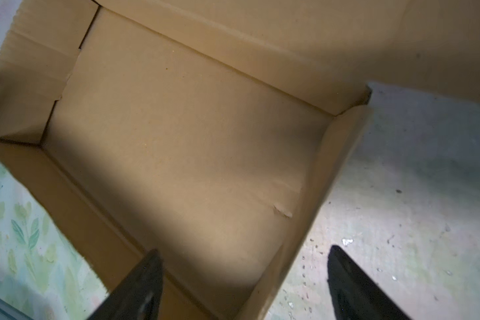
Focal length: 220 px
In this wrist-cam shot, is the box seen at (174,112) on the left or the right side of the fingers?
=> left
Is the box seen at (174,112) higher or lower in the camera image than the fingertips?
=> higher
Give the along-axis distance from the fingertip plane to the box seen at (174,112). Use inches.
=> 4.9
